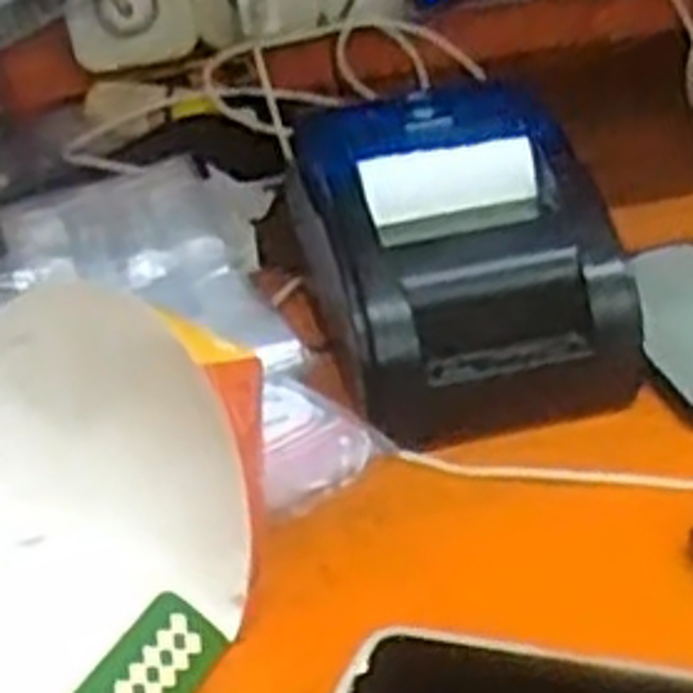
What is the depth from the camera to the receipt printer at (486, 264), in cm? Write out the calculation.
Edge pixels: (429, 88), (505, 429)
Actual size across the line of sight ≈ 16.2 cm
Size in pixels = √((505 − 429)² + (429 − 88)²) = 349 px
Focal length ≈ 1460 px
Distance = focal length × actual size ÷ size in pixels = 1460 × 16.2 ÷ 349 = 67.8 cm
